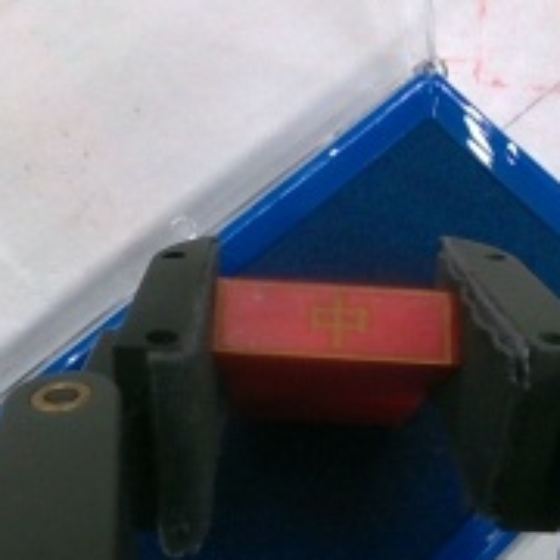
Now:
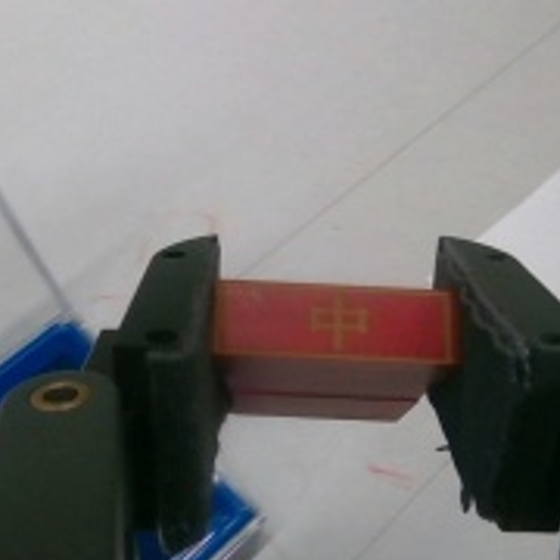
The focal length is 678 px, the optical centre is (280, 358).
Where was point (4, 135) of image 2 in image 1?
out of view
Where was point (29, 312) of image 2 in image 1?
[348, 77]
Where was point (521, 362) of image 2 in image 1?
on the gripper
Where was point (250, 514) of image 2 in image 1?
out of view
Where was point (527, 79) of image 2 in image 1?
out of view
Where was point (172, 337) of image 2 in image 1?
on the gripper
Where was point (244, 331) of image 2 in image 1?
moved
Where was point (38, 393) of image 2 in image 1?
on the gripper
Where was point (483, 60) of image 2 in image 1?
out of view
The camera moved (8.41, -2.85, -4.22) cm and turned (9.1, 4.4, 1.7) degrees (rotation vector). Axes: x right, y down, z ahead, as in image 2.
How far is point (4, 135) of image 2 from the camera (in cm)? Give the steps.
In image 1: out of view, so can't triangulate
Depth by eye ≈ 25.2 cm
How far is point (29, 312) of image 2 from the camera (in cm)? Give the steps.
In image 1: (348, 77)
Lens distortion: small
With the camera's turn undone = (348, 77) rotated by (-9.1, -4.4, -1.7) degrees = (287, 196)
Parallax in x = 287 − 29 = 258 px
Pixels from centre = 287 − 280 = 7 px
Depth = (focal length × move right − pixels from centre × move ahead) ÷ parallax = (678 × 8.41 − 7 × (-4.22)) ÷ 258 = (5701.98 − (-29.54)) ÷ 258 = 5731.52 ÷ 258 = 22.2 cm
